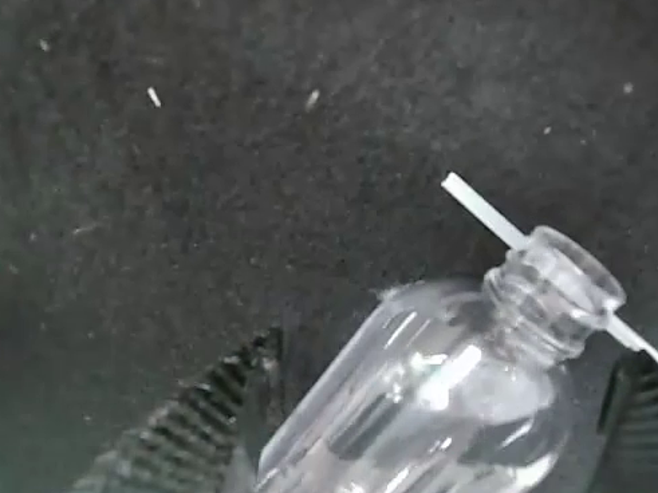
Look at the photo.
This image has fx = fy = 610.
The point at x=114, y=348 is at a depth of one hundred thirty-nine millimetres.
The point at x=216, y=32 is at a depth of one hundred six millimetres.
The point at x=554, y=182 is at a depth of one hundred sixteen millimetres.
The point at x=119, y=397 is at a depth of one hundred forty-five millimetres.
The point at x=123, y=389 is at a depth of one hundred forty-four millimetres.
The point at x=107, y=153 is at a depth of one hundred seventeen millimetres.
